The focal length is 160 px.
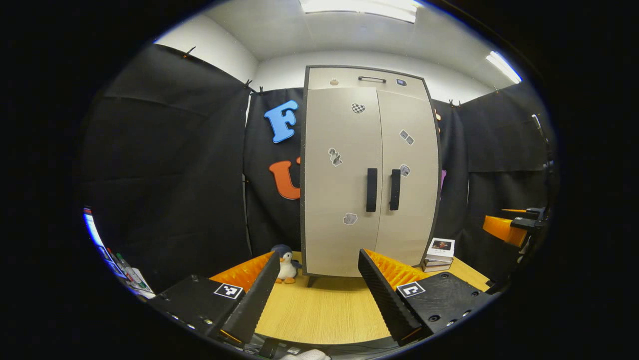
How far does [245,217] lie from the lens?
1.10 m

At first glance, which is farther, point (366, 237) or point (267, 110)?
point (267, 110)

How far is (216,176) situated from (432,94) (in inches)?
76.13

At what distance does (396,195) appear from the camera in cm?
46.3

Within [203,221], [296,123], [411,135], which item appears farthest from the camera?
[296,123]

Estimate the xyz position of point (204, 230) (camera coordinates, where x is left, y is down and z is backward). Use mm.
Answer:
(638, 298, -677)

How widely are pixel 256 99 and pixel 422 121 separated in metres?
1.16

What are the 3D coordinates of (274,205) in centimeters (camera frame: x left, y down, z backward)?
(32.6, 18.6, -109.9)

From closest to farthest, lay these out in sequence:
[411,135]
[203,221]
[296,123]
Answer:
[411,135] → [203,221] → [296,123]

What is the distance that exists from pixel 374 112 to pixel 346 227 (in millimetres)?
437

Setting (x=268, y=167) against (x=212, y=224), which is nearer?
(x=212, y=224)

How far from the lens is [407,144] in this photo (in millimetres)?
458

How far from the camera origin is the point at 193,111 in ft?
1.79

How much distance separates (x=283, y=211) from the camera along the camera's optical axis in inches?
43.31

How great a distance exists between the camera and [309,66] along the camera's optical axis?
0.49 metres

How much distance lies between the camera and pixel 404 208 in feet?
1.56

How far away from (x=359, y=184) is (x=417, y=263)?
46.2 centimetres

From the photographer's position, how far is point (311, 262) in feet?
1.69

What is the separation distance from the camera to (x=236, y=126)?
91.3cm

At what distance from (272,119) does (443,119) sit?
4.706ft

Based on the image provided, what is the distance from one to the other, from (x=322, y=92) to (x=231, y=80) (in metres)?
0.78

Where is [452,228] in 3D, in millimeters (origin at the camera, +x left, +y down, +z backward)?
(-1190, 470, -1016)

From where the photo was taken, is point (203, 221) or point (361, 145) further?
point (203, 221)
